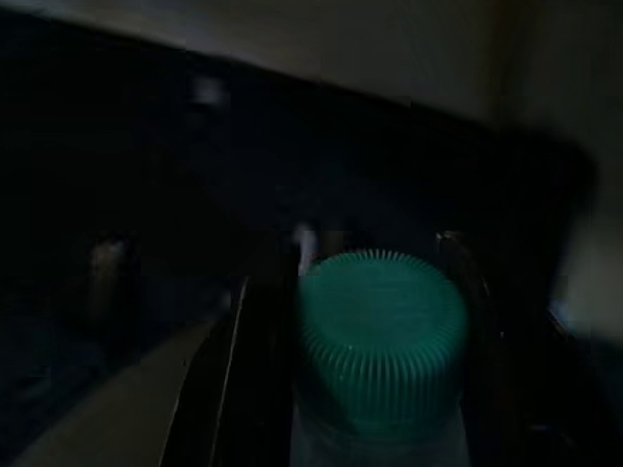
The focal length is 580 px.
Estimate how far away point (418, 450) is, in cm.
8.6
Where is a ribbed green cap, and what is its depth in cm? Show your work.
Pixel: (381, 317)
Opposite edges: (380, 439), (384, 252)
Size in pixels = √((384 - 380)² + (439 - 252)²) = 187 px
True size ≈ 2.9 cm
Depth = focal length · true size / size in pixels = 580 · 2.9 / 187 = 9.0 cm
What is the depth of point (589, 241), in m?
0.704
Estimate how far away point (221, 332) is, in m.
0.082
